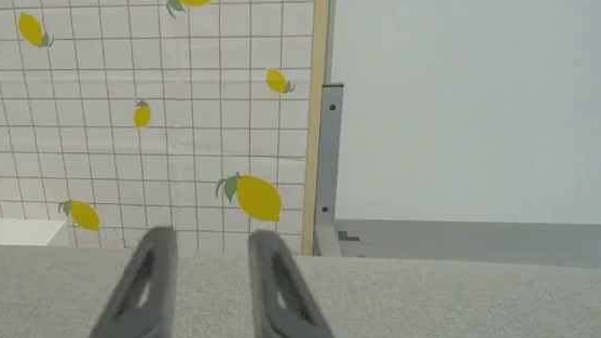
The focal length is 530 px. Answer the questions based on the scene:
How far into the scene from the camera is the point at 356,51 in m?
1.059

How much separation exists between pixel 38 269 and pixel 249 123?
1.799 feet

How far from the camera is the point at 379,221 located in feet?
3.903

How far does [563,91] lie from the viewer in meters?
1.101

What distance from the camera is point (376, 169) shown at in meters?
1.146

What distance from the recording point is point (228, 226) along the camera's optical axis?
981 millimetres

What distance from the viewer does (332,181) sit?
1125 mm

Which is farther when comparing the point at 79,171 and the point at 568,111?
the point at 568,111

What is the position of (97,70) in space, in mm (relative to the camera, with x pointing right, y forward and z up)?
(-346, 871, 170)

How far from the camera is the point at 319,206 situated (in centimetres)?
113.5

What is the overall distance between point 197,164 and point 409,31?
1.525 feet

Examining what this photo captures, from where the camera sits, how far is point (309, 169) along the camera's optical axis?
943 millimetres

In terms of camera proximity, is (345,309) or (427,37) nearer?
(345,309)

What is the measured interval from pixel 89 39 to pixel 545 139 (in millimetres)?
881

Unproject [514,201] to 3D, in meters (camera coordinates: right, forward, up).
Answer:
(0.427, 1.180, -0.069)

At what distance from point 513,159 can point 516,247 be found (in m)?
0.205

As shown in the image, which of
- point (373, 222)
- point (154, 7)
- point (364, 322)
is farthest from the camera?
point (373, 222)

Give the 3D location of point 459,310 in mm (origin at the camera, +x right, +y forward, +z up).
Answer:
(111, 402, -102)

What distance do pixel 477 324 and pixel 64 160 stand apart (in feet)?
2.573

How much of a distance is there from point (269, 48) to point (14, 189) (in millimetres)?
556

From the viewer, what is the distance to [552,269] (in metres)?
0.481

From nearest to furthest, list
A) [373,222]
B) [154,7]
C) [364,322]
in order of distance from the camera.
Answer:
[364,322] < [154,7] < [373,222]

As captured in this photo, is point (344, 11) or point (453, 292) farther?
point (344, 11)
